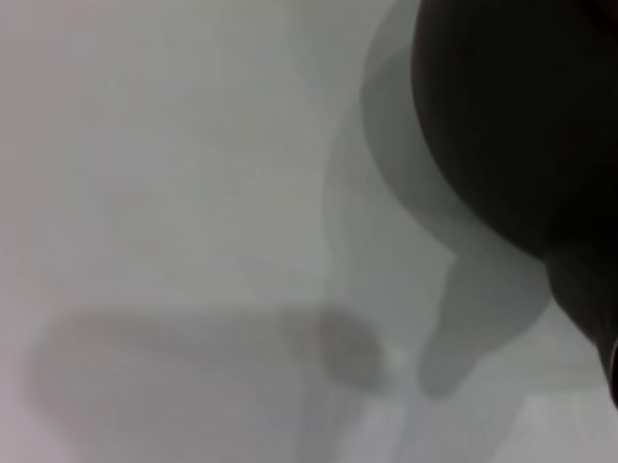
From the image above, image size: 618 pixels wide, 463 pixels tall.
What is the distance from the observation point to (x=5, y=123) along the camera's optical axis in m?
0.250

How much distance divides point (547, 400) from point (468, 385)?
0.022 meters

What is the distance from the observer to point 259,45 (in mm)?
257

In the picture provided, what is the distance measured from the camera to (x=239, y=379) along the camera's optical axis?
0.213 meters

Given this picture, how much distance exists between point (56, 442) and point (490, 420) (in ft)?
0.396

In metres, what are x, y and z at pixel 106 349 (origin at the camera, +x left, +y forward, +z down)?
(0.059, 0.218, 0.035)

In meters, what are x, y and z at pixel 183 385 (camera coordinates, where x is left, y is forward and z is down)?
(0.036, 0.213, 0.044)

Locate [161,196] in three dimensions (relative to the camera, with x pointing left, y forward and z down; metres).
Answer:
(0.047, 0.237, -0.011)

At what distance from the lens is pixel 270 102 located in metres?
0.248

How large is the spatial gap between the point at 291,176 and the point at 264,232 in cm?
2.1

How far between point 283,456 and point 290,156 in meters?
0.093

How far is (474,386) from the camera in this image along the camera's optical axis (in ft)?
0.687

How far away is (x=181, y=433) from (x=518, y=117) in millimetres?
123

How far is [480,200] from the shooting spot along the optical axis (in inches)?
7.81

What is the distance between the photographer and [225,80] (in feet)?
0.827

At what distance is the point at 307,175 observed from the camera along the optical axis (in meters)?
0.237

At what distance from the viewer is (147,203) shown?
23.6 centimetres

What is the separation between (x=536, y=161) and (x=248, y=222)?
93 mm
